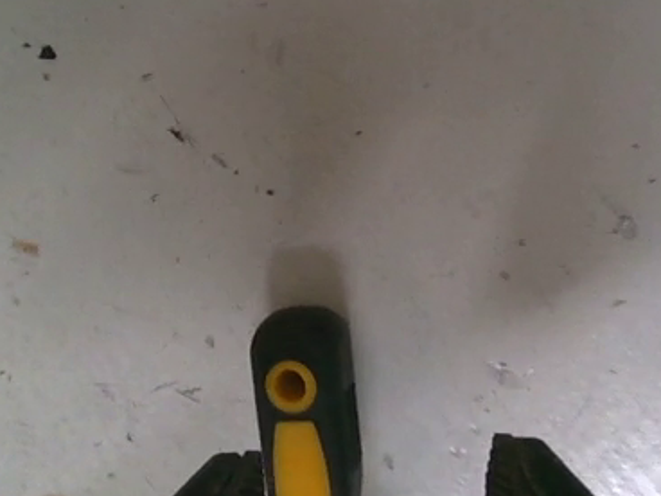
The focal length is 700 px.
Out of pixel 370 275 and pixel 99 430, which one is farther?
pixel 99 430

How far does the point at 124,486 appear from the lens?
13.9 centimetres

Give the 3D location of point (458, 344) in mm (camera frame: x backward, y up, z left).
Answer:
(-116, -16, -21)

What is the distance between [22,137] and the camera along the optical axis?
125 mm

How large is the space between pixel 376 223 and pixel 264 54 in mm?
32

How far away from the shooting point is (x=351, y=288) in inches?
4.64

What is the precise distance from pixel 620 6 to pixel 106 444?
4.69 inches

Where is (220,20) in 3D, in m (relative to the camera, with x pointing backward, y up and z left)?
(-0.112, 0.036, 0.018)

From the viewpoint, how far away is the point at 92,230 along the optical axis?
0.13 meters

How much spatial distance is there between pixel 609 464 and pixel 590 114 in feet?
0.19

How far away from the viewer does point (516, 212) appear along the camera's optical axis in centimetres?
10.8

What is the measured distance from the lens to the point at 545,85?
10.3cm

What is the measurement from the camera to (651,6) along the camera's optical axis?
9.7cm

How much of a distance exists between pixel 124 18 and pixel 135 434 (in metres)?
0.08

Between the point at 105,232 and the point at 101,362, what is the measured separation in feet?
0.08

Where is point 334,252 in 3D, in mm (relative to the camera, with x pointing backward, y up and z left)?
(-117, -1, -1)

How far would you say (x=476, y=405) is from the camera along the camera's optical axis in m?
0.12

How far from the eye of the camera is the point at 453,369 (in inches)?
4.61

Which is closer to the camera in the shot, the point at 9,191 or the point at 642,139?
the point at 642,139

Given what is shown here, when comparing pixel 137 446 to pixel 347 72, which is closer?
pixel 347 72

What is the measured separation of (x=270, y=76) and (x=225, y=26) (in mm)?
11
